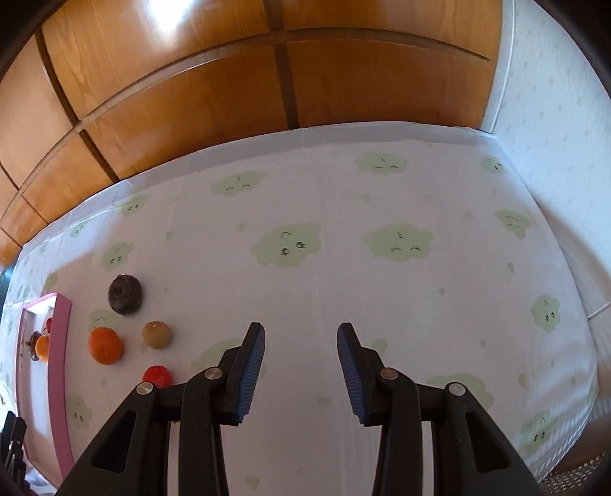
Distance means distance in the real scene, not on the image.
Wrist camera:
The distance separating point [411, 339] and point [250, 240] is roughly 171 mm.
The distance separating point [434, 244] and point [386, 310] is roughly 87 mm.
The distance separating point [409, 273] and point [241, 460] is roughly 208 mm.
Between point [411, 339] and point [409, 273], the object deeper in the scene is point [409, 273].
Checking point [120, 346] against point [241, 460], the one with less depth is point [241, 460].
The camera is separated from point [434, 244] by 201 mm.
